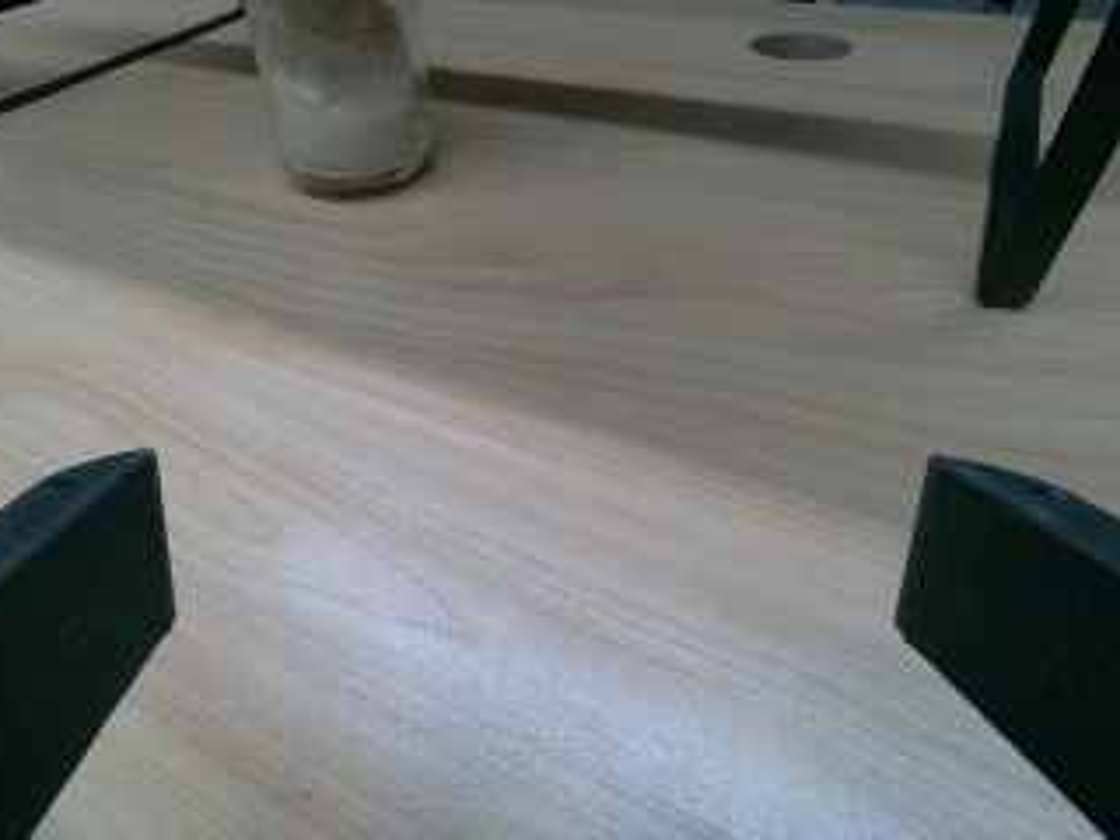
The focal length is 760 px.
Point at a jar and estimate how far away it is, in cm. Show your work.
Pixel: (337, 47)
Edges: (271, 100), (425, 86)
Size in pixels = √((425 - 271)² + (100 - 86)²) = 155 px
Real size ≈ 6.8 cm
Depth = focal length × real size / size in pixels = 760 × 6.8 / 155 = 33.3 cm
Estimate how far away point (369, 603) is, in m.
0.185
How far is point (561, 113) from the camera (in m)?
0.415
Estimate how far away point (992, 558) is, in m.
0.079
